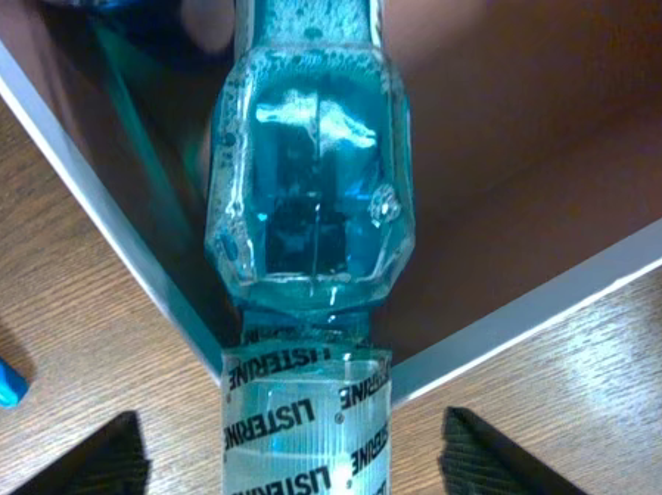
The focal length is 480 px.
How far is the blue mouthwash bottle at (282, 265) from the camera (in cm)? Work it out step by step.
Real size ≈ 3.1 cm
Edges: (215, 265), (403, 265)
Size in pixels = 403 − 215 = 188 px
Depth = focal length × real size ÷ size in pixels = 480 × 3.1 ÷ 188 = 7.9 cm
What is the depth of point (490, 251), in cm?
14.0
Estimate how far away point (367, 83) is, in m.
0.075
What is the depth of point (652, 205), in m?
0.113
